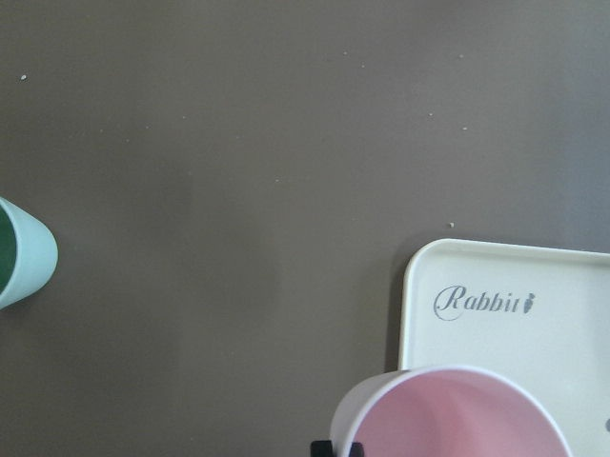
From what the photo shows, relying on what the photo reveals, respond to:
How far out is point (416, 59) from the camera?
14.36 inches

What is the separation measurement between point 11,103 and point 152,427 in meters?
0.244

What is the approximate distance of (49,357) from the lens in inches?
11.61

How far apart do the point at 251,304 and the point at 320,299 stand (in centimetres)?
5.2

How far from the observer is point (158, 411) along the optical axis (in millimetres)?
305

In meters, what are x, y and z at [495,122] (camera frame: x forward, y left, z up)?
(0.373, -0.160, 0.092)

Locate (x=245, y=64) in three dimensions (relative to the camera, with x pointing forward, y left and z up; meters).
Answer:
(0.337, 0.046, 0.127)

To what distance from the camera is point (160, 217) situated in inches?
12.44

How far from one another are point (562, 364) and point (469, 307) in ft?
0.314

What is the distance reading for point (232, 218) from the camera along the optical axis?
325 millimetres

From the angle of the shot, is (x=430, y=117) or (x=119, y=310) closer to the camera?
(x=119, y=310)

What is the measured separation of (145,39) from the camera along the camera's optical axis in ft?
1.066

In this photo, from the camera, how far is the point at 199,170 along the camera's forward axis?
324 millimetres

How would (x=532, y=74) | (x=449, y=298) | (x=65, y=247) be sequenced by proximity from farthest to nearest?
(x=532, y=74) > (x=449, y=298) > (x=65, y=247)

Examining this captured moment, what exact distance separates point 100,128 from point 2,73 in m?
0.074

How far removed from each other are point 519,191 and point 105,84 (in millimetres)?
336

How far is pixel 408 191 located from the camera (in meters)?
0.353

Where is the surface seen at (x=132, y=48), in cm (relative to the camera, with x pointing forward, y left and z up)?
(32.2, 12.6, 13.4)

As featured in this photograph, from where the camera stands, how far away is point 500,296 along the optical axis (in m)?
0.359

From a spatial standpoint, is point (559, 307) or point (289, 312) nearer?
point (289, 312)

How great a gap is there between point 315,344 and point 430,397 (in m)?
0.124

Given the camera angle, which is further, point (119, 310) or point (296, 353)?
point (296, 353)

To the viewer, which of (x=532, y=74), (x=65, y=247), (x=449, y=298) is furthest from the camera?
(x=532, y=74)
